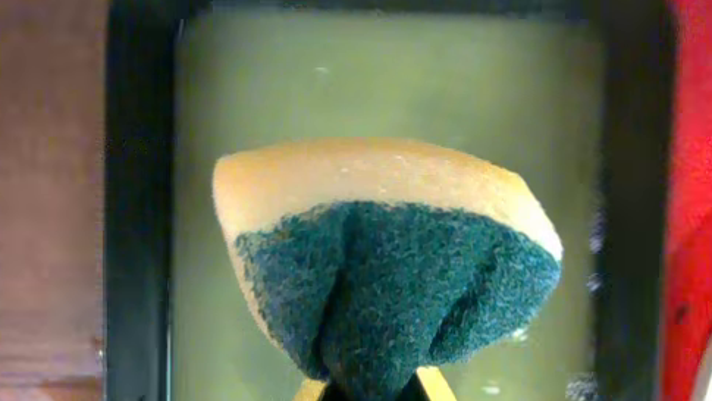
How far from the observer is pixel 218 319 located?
20.0cm

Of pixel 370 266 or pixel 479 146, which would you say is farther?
pixel 479 146

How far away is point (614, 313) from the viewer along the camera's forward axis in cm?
17.7

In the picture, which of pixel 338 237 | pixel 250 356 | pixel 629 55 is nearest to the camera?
pixel 338 237

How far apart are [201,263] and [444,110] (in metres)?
0.12

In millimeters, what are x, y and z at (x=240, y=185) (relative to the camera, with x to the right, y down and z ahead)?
(-17, -2, 70)

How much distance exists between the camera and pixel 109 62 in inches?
6.39

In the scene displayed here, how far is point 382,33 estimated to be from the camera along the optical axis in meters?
0.19

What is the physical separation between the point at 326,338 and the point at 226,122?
14.1 cm

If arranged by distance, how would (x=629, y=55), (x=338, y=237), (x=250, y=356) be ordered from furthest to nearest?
1. (x=250, y=356)
2. (x=629, y=55)
3. (x=338, y=237)

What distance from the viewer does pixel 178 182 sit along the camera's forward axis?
0.654ft

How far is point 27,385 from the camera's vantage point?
0.21 metres

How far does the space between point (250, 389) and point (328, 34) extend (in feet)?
0.49

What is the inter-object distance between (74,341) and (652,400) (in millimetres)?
228

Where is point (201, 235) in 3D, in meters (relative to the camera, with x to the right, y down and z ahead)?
(-0.063, 0.015, 0.200)

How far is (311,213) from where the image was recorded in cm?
6.6

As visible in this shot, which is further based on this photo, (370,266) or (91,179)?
(91,179)

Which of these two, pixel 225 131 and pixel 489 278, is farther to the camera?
pixel 225 131

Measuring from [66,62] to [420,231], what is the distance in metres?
0.20

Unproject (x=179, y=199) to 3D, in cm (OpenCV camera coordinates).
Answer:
(-7.2, 0.0, 19.9)

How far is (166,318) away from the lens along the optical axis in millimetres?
197

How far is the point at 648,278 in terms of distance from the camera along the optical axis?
15.9 cm

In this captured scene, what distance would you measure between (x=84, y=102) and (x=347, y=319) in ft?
0.60
